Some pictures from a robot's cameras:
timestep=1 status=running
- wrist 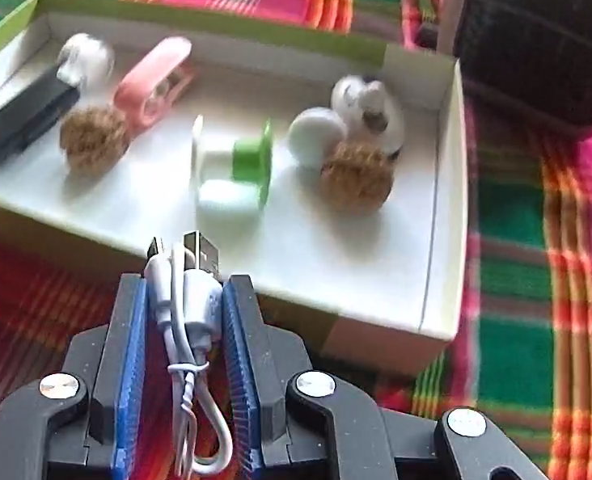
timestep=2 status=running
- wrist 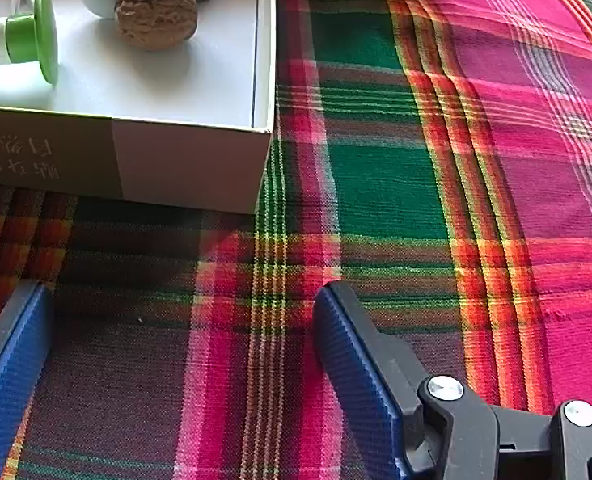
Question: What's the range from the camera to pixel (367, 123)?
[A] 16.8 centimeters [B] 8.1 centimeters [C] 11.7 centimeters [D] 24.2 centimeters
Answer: [A]

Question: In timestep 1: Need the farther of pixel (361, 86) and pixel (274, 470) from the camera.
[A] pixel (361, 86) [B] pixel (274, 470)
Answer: [A]

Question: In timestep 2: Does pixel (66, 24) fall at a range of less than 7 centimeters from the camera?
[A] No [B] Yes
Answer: [A]

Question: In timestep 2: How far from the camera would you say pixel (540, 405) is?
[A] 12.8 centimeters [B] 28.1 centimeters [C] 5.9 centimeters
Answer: [A]

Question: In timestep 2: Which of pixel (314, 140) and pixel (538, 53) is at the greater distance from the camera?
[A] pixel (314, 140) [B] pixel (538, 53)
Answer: [B]

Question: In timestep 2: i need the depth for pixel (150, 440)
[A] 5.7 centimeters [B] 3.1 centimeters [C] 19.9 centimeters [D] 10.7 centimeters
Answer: [D]

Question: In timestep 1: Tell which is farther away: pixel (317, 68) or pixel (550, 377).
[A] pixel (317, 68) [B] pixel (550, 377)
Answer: [A]

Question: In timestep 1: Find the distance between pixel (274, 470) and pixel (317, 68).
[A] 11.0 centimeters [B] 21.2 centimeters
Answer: [B]

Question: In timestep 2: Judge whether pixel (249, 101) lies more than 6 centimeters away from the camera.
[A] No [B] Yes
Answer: [B]

